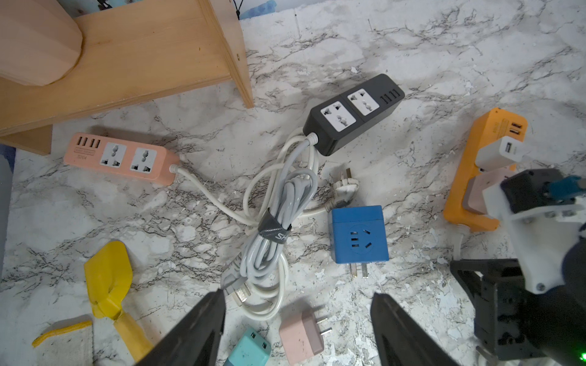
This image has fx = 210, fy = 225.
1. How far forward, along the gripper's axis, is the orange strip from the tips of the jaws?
8.7 inches
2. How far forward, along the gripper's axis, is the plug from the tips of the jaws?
6.5 inches
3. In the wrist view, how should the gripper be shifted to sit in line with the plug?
9.3 inches to the right and 0.6 inches up
